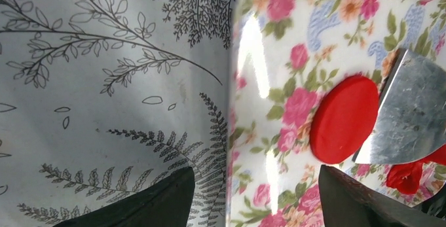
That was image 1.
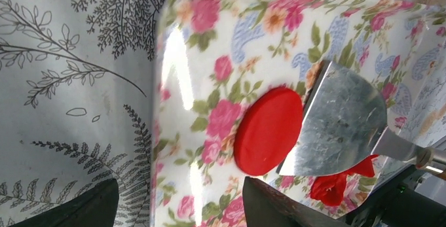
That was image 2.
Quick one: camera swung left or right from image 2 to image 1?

Left

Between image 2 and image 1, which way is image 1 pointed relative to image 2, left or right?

Left

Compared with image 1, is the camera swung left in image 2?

No

